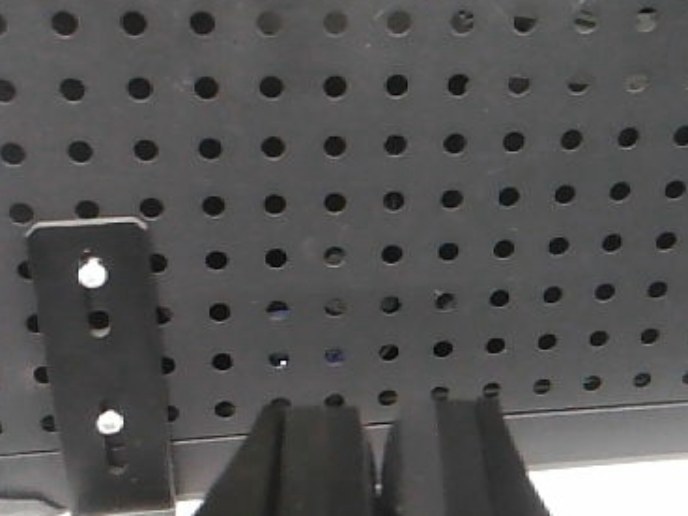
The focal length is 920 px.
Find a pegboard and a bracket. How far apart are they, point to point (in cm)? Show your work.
Pegboard: pixel (544, 154), depth ≈ 24.8 cm
Bracket: pixel (96, 294), depth ≈ 24.3 cm
Gap across the image ≈ 12.4 cm
Depth gap = 24.8 - 24.3 = 0.5 cm
Straight-line distance = √(gap across the image² + depth gap²) = √(12.4² + 0.5²) = 12.4 cm
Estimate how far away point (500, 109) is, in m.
0.24
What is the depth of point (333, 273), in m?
0.25
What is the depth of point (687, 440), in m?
0.30
